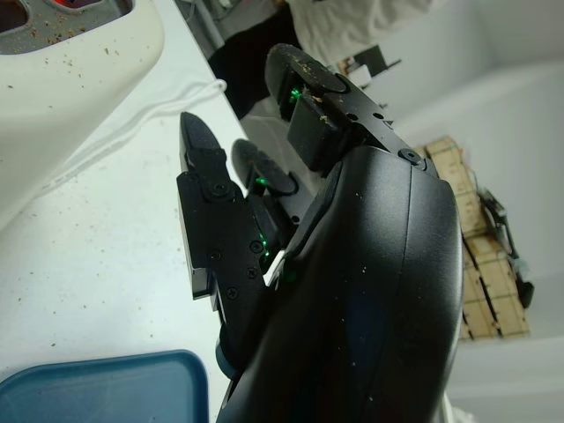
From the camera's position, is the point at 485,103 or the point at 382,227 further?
the point at 485,103

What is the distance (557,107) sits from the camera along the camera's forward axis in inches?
96.49

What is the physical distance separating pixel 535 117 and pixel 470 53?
93.1 centimetres

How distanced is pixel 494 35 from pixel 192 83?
3.694m

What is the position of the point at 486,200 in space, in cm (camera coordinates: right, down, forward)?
(208.7, -6.2, 256.0)

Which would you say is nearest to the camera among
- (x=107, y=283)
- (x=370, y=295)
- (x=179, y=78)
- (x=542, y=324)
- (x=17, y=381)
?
(x=370, y=295)

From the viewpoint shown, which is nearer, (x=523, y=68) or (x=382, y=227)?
(x=382, y=227)

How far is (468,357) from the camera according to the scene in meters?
2.685

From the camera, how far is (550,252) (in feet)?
8.326

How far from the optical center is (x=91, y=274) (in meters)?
0.207

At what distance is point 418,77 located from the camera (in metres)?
2.954

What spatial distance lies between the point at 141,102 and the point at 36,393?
0.289m

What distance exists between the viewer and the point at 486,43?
2720 mm

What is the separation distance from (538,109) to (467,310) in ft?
6.892

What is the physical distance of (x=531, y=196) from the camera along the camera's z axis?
256.3 cm

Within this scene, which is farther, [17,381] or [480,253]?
[480,253]

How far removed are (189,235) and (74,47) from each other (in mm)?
66

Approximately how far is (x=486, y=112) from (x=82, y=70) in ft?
11.546

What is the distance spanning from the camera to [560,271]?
2511 millimetres

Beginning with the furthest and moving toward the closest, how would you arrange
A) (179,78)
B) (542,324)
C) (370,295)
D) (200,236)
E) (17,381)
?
(542,324) > (179,78) > (17,381) > (200,236) > (370,295)

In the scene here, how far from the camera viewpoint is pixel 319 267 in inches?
2.46

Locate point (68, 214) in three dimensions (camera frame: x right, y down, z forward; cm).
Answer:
(-16.3, 0.6, 20.9)

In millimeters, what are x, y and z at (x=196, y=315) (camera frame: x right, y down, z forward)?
(-78, 113, 273)
